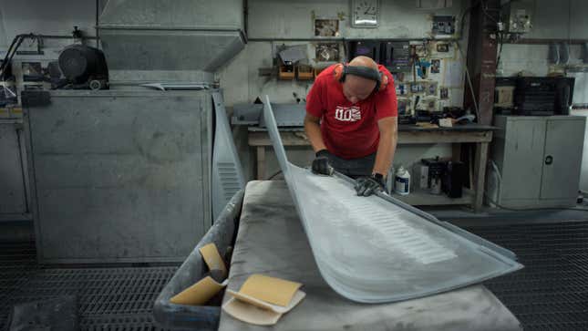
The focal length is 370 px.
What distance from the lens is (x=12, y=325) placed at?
5.25 feet

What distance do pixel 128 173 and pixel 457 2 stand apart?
140 inches

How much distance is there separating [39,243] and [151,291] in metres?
0.95

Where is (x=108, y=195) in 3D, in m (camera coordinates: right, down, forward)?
(-1.21, 0.20, 2.44)

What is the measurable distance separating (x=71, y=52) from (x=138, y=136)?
73 centimetres

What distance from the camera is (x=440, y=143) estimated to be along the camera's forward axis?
4.07m

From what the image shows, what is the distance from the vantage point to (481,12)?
369cm

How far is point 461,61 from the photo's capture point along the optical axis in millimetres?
3973

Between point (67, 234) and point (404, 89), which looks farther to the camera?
point (404, 89)

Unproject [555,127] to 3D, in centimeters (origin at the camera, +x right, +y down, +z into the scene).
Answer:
(256, -37, 365)

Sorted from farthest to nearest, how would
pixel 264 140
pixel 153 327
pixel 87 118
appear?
1. pixel 264 140
2. pixel 87 118
3. pixel 153 327

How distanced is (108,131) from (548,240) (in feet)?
10.2

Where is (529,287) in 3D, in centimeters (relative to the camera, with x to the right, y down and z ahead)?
(131, 68, 208)

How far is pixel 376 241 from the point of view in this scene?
91 centimetres

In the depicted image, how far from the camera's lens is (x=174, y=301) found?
70 cm

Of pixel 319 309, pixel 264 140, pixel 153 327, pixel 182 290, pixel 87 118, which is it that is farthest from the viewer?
pixel 264 140

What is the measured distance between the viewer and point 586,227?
2.97 meters

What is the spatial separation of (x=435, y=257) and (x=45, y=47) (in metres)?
3.93

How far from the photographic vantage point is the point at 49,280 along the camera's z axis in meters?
2.22

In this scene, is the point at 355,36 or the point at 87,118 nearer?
the point at 87,118

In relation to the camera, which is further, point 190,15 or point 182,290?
point 190,15

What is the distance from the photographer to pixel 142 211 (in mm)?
2465

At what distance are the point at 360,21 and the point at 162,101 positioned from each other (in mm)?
2276
